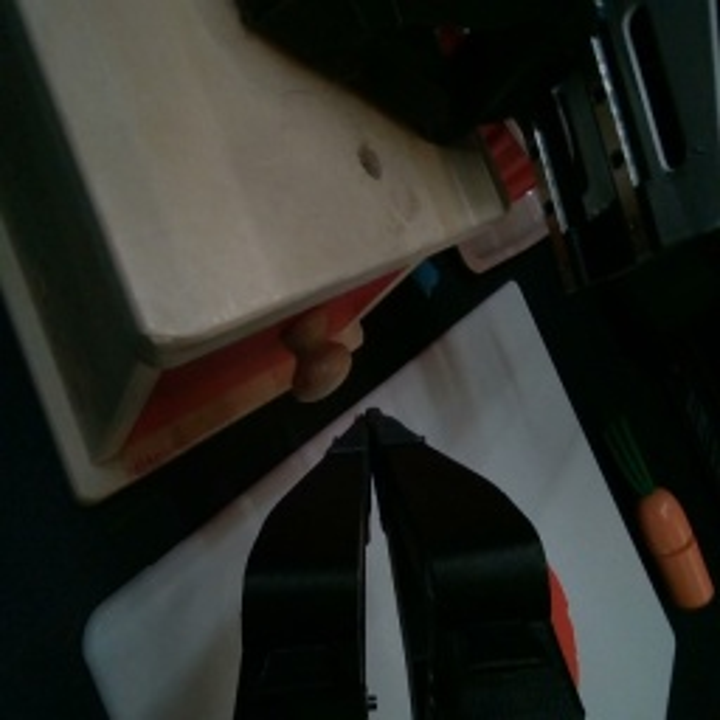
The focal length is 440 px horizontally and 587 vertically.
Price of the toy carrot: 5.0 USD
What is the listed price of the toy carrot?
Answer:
5.0 USD
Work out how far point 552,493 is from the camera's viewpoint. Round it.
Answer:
Maybe 0.30 metres.
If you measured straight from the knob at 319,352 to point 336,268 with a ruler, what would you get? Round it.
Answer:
My estimate is 0.06 metres.
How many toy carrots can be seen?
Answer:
One
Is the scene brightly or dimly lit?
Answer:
The scene is dimly lit, with large areas in deep shadow.
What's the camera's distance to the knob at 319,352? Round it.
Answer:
It's 0.17 metres away.
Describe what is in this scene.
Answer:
A black two-fingered gripper reaches over a white board on a dark surface. To the upper left is a pale wooden box with a reddish front and a round wooden knob, and an orange toy carrot with green leaves lies to the right. Dark objects and a clear container with a red lid are near the top.
